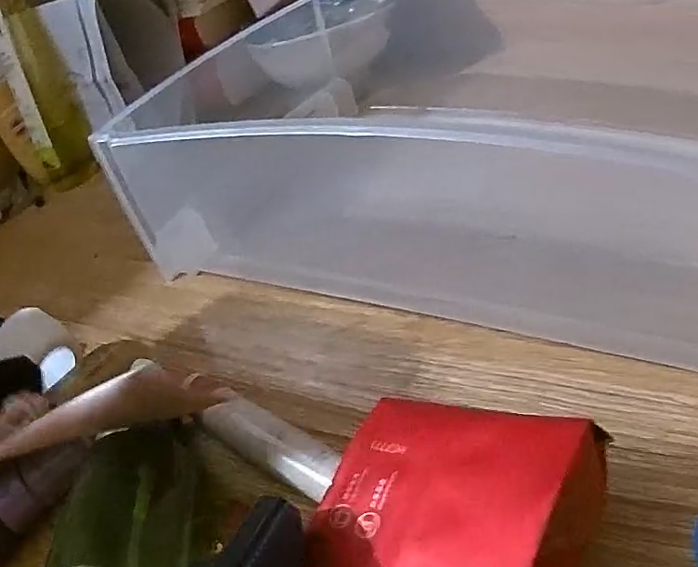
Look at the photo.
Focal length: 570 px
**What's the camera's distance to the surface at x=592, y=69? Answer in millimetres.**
246

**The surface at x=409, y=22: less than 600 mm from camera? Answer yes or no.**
Yes

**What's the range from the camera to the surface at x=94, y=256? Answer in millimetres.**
311

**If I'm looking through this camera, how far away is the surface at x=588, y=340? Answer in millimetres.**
161

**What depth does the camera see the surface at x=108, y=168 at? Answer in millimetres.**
223

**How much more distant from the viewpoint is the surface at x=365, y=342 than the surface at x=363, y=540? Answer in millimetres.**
90

